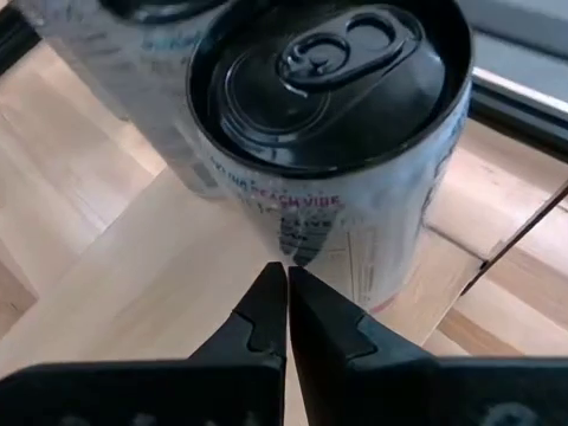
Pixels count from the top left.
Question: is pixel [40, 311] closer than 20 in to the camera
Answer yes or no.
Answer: Yes.

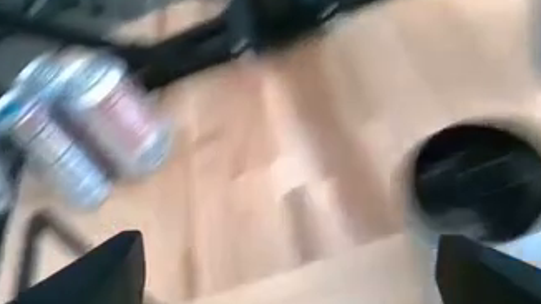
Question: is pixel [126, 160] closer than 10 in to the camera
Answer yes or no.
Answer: No.

